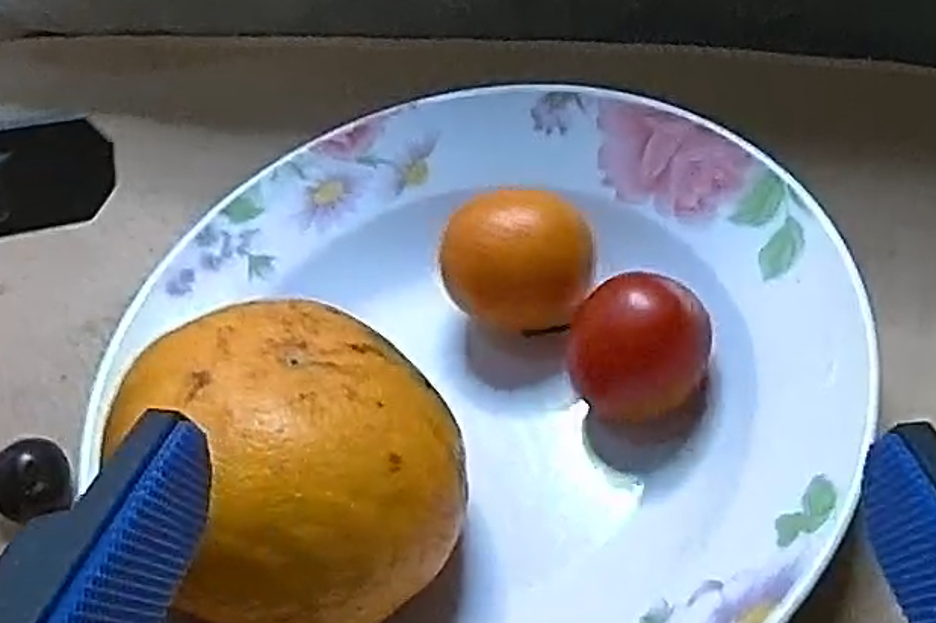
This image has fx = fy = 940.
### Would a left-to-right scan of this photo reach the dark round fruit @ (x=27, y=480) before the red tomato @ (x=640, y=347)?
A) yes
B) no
A)

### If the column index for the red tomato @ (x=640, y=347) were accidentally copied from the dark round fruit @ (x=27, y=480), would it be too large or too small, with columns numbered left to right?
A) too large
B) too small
B)

